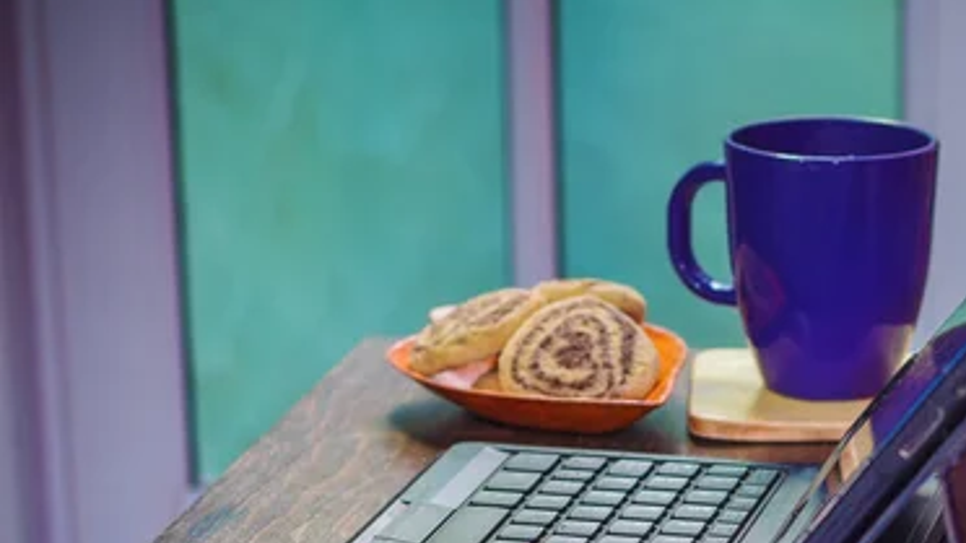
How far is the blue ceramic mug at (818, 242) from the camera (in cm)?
148.4
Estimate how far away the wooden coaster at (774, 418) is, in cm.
149.5
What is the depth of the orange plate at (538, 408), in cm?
148.3
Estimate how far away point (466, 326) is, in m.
1.52
